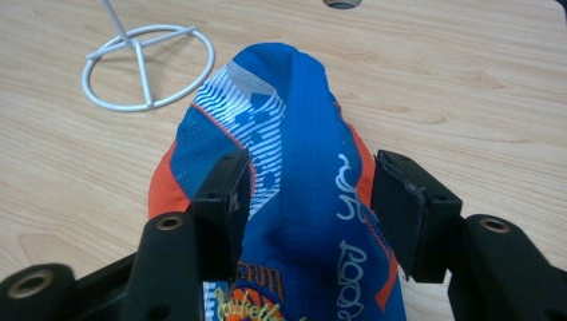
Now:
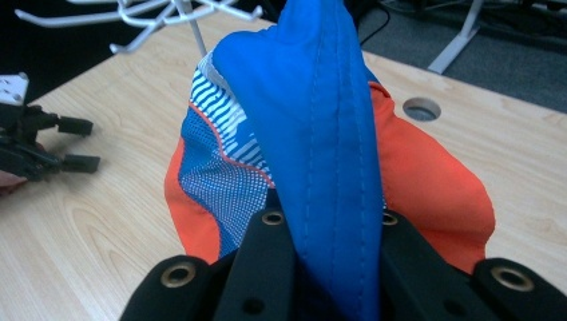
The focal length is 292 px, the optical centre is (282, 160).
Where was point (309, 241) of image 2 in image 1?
moved
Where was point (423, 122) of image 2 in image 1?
[344, 9]
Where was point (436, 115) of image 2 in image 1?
[355, 5]
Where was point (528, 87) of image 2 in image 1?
hidden
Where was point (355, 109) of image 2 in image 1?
moved
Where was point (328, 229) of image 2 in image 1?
moved
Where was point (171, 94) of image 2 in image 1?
[38, 21]
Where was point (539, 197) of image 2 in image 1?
[467, 54]
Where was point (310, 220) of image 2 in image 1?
moved
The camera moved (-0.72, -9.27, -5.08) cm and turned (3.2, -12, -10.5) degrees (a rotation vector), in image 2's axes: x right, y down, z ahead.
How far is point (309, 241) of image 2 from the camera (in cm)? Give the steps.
Same point in image 1: it moved, so can't triangulate
Depth: about 6.9 cm
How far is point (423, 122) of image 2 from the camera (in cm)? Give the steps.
Same point in image 1: (344, 9)
Lens distortion: small
Without the rotation = (344, 9) rotated by (-3.2, 12, 10.5) degrees = (436, 38)
Disparity in y = 38 - 122 = -84 px
Pixels from centre = 38 - 160 = -122 px
Depth = (focal length * move down - pixels from centre * move ahead) / disparity = (292 * (-9.27) - (-122) * (-5.08)) / (-84) = (-2706.84 - 619.76) / (-84) = -3326.6 / (-84) = 39.6 cm
